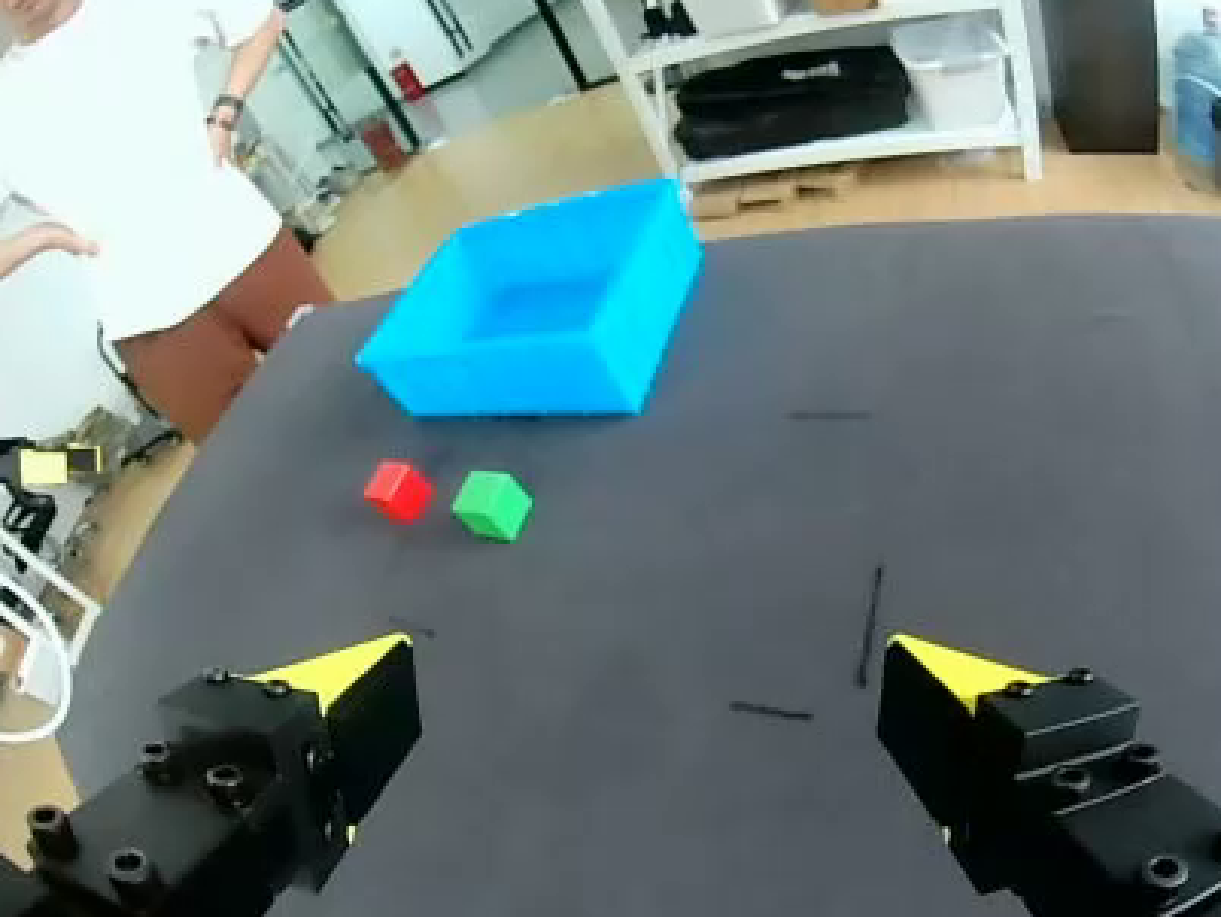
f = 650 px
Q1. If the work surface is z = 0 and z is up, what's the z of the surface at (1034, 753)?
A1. 18.3 centimetres

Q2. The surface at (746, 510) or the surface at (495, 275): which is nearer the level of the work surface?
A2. The surface at (746, 510)

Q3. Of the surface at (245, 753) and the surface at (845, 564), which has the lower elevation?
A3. The surface at (845, 564)

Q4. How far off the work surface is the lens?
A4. 26.7 centimetres

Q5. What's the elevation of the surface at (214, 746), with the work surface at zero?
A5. 22.3 centimetres

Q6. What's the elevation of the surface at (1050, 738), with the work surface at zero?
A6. 18.3 centimetres

